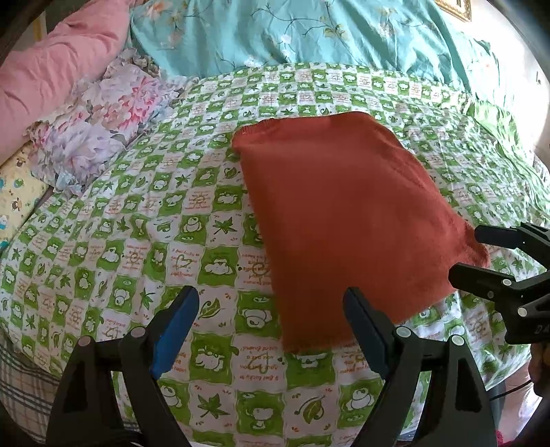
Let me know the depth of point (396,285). 0.147 m
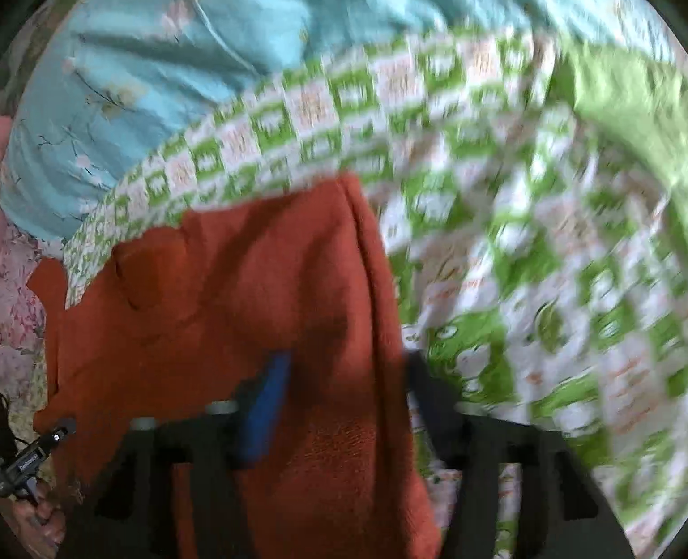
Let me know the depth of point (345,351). 0.111 m
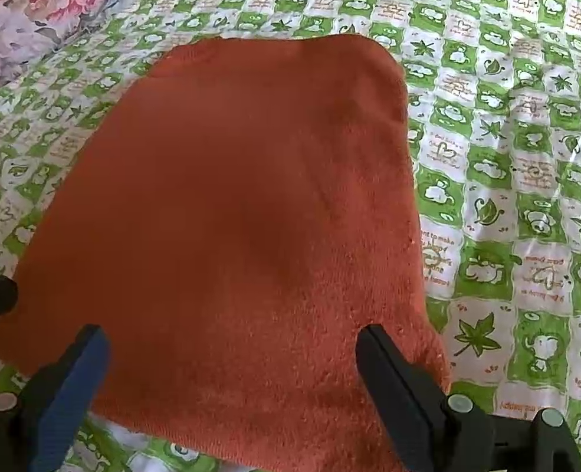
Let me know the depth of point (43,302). 0.148 m
